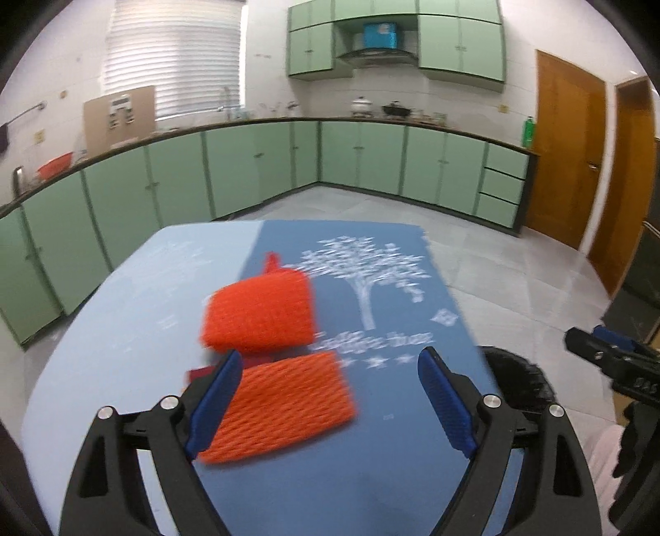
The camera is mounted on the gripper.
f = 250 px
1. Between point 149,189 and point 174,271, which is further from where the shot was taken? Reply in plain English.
Point 149,189 is the farther one.
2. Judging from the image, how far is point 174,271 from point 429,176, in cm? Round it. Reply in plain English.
approx 216 cm
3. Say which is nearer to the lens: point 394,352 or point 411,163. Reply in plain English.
Looks like point 394,352.
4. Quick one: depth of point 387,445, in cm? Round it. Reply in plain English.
Point 387,445 sits about 16 cm away.
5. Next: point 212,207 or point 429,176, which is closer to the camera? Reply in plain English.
Point 212,207 is closest.
